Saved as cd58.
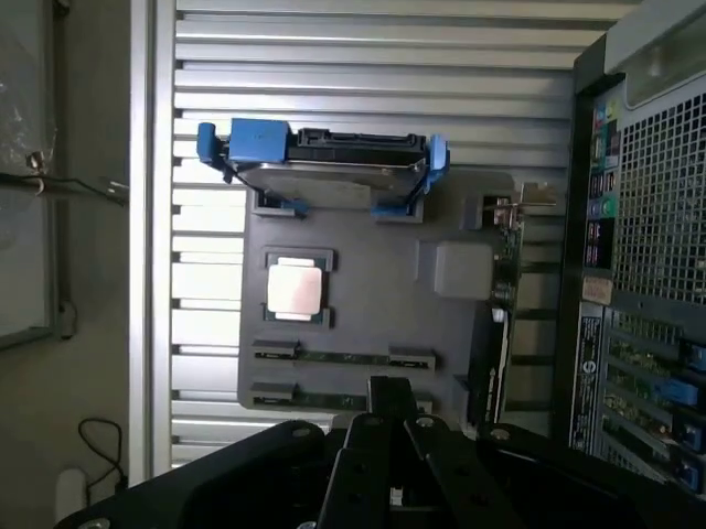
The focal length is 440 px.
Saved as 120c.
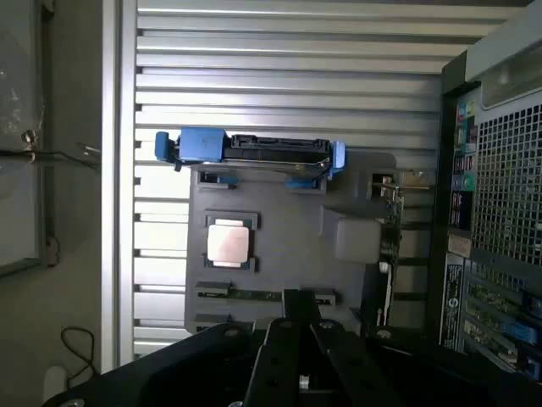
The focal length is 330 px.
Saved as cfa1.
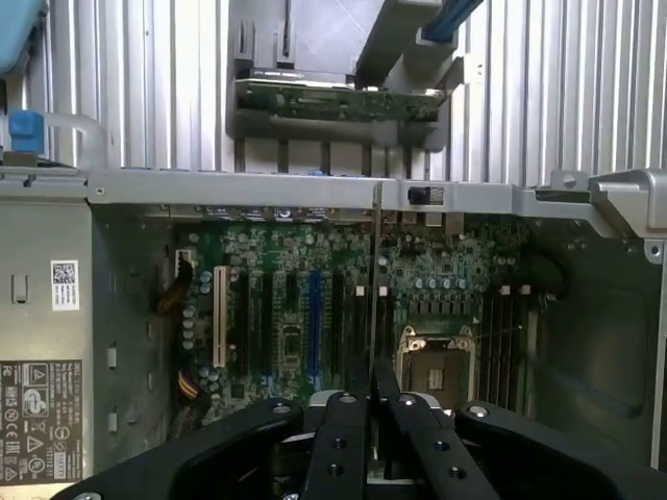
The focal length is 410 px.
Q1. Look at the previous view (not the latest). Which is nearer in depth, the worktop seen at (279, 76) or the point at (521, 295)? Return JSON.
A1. {"answer": "point at (521, 295)"}

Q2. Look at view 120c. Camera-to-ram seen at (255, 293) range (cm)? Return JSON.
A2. {"answer_cm": 36.0}

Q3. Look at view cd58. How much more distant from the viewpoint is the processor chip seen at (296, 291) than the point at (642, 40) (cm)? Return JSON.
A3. {"answer_cm": 9.0}

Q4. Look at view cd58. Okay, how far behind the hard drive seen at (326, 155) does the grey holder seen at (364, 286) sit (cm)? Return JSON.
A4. {"answer_cm": 15.1}

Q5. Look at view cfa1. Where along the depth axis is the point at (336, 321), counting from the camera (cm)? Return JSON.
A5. {"answer_cm": 37.1}

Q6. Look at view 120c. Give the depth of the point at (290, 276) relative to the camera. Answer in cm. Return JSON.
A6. {"answer_cm": 35.9}

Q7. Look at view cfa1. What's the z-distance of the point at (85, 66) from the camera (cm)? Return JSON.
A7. {"answer_cm": 35.4}

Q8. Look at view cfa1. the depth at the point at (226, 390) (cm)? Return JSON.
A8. {"answer_cm": 36.3}

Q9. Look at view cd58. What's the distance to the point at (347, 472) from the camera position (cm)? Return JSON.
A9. {"answer_cm": 8.3}

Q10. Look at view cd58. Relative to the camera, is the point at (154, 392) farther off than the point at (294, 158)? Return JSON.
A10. {"answer": true}

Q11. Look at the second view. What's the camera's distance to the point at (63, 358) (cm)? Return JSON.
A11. {"answer_cm": 125.8}

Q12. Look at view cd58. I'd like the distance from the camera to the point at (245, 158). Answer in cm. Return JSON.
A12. {"answer_cm": 20.0}

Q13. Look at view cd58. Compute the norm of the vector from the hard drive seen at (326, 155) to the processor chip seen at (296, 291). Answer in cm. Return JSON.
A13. {"answer_cm": 15.9}

